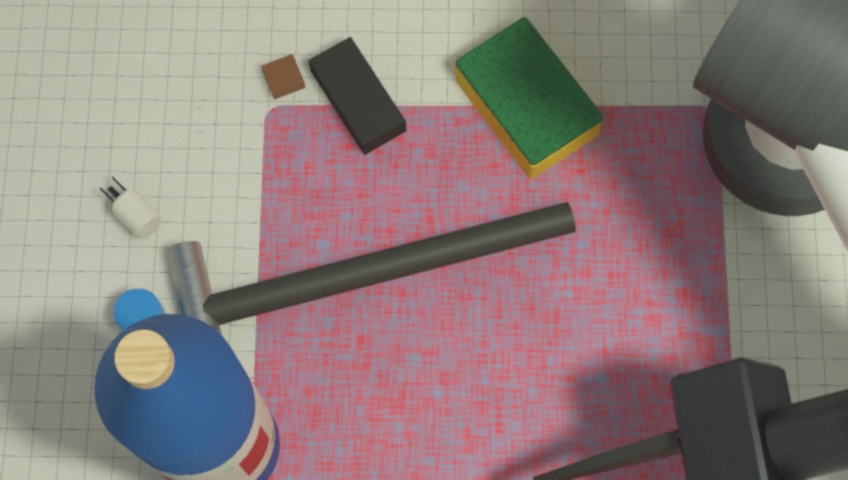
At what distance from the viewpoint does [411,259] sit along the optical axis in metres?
1.122

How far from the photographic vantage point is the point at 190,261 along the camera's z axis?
1.122 meters

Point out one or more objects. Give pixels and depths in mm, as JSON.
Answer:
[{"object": "box", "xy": [357, 95], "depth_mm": 1163}, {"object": "sponge", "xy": [528, 97], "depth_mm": 1145}]

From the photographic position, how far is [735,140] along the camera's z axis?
113.7 cm

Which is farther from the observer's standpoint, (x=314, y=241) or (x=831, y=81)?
(x=314, y=241)

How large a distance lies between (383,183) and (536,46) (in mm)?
162

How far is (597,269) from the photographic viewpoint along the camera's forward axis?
1.144 metres

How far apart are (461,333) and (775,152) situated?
10.82 inches

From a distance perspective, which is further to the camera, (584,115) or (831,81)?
(584,115)

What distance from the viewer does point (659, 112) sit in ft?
3.878

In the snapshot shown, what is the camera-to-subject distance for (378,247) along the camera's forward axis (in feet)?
3.777

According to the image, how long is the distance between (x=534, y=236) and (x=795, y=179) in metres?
0.205

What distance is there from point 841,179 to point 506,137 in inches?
15.98

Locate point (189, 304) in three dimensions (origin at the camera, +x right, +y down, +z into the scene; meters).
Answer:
(-0.177, 0.049, 1.112)

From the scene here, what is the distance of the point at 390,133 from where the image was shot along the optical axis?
1.162 metres

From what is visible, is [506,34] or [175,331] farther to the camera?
[506,34]

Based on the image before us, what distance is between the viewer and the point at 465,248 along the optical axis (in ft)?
3.692

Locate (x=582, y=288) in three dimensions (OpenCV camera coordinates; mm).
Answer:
(123, 38, 1140)
